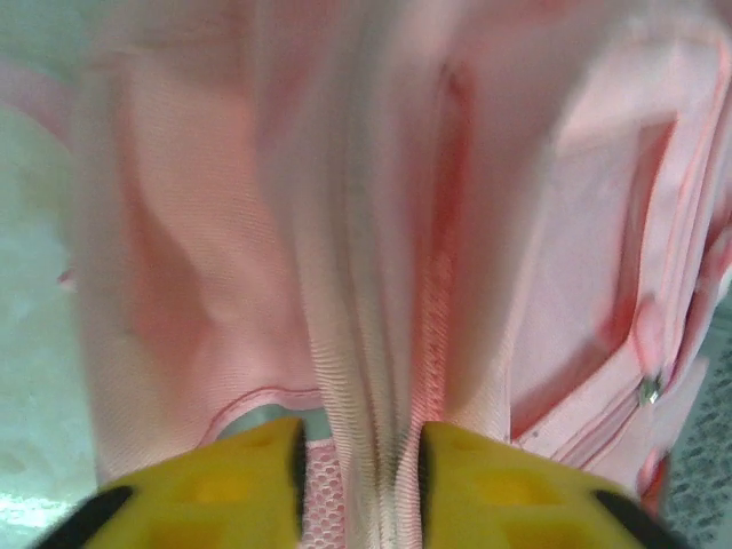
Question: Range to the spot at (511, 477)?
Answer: 72 mm

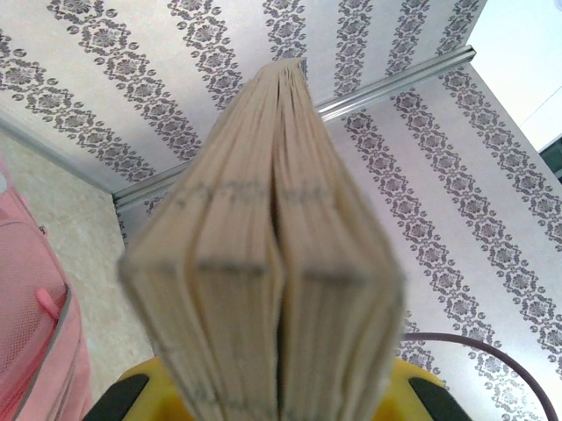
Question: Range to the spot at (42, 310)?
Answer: 295 mm

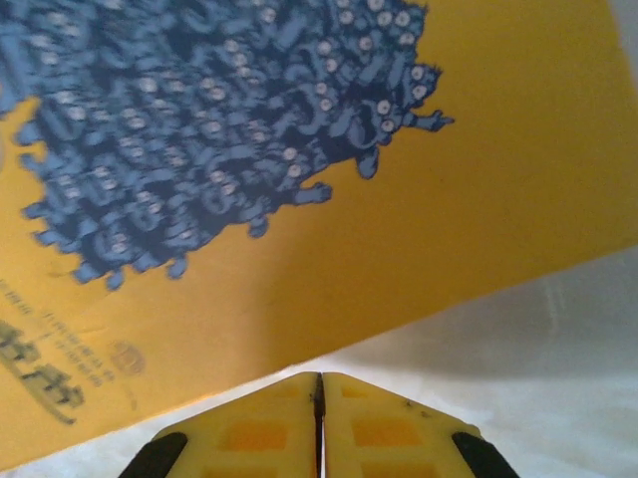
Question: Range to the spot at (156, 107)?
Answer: 67 mm

